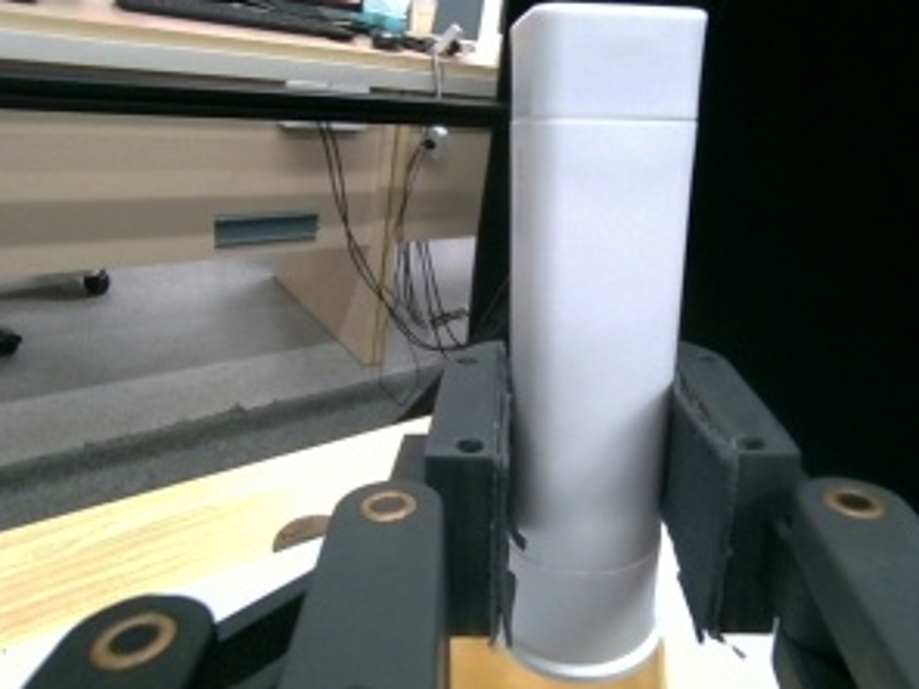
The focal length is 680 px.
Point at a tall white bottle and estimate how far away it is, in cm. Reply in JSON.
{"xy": [606, 57], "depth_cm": 7.6}
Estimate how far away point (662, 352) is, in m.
0.088
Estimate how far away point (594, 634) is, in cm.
9.7
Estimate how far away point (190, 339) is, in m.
1.656
